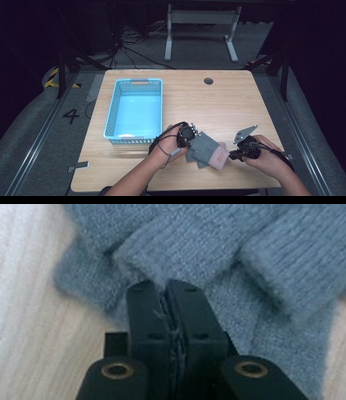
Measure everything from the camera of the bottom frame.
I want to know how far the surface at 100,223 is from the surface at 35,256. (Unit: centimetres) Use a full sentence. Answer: The direct distance between the surface at 100,223 and the surface at 35,256 works out to 3 cm.
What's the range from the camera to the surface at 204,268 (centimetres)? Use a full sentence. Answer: From where the picture was taken, the surface at 204,268 is about 10 cm away.
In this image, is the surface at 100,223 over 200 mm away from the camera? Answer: No
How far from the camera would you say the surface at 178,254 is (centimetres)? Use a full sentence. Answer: Seen from the camera, the surface at 178,254 lies at a depth of 10 cm.
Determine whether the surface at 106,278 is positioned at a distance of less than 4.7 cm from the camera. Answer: No
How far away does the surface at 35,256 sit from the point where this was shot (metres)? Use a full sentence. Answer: The camera sees the surface at 35,256 at a depth of 0.12 m.
